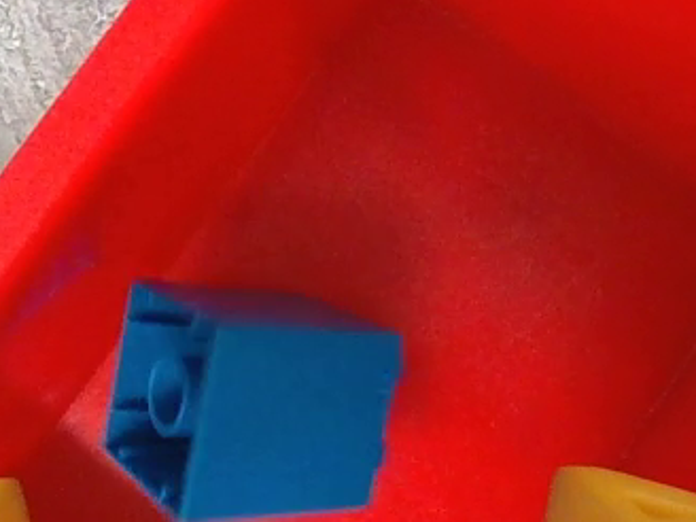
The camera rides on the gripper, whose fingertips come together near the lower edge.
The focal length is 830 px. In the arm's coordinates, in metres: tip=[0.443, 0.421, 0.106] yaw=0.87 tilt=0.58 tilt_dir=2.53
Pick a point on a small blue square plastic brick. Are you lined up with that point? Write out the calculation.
Small blue square plastic brick: pixel (251, 402)
Going straight down, the gripper lands at: (301, 454)
Offset right in the picture ~ -0.006 m
Offset up in the picture ~ 0.009 m
Picture right, in the arm's axes = (cos(yaw), sin(yaw)) = (cos(0.87), sin(0.87)) = (0.645, 0.764)
Picture up, in the arm's axes = (-sin(yaw), cos(yaw)) = (-0.764, 0.645)
Move = offset right * picture right + offset up * picture up = -0.006 * (0.645, 0.764) + 0.009 * (-0.764, 0.645) = (-0.011, 0.001) m
Target = tip + move = (0.443, 0.421) + (-0.011, 0.001) = (0.432, 0.422) m
Distance to move = sqrt((-0.011)**2 + 0.001**2) = 0.011 m
Lined up (within 0.02 m)? 0.011 < 0.02, so yes
